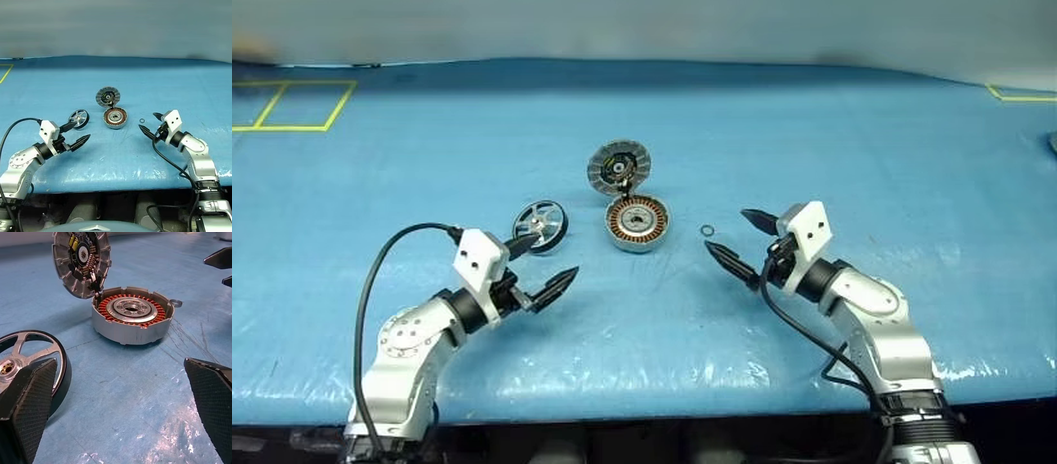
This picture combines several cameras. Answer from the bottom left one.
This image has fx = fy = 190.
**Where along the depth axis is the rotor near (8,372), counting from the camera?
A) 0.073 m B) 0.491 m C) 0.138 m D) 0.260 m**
C

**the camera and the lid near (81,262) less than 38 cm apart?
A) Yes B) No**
A

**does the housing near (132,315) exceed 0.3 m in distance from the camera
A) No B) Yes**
A

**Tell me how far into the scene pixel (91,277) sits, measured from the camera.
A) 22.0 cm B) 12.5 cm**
A

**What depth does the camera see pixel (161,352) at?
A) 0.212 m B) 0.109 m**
A

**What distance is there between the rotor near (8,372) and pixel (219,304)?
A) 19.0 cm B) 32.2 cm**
B

